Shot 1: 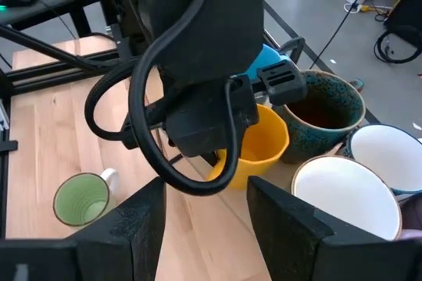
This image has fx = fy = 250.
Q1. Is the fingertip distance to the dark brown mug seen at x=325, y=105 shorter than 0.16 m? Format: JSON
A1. {"result": false}

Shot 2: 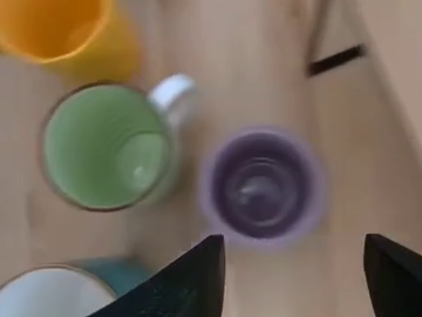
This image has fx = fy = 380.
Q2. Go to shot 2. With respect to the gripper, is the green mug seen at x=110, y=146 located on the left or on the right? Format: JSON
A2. {"result": "left"}

